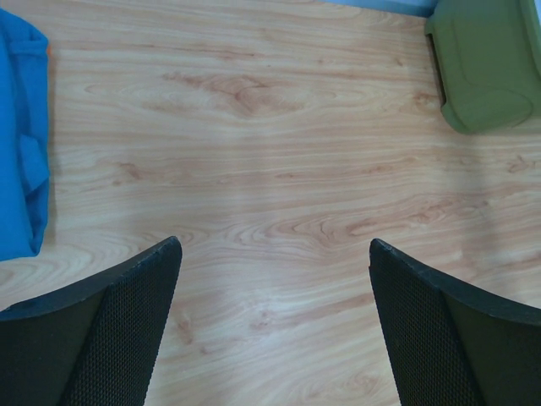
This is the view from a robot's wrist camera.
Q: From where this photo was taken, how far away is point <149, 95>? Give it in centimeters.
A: Roughly 37.5 centimeters.
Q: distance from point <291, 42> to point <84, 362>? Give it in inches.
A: Roughly 18.5 inches.
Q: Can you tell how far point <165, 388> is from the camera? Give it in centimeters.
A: Roughly 33.6 centimeters.
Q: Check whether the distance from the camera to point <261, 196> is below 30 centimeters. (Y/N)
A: N.
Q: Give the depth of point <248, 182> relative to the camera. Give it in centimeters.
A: Roughly 40.5 centimeters.
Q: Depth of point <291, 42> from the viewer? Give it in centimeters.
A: Roughly 45.9 centimeters.
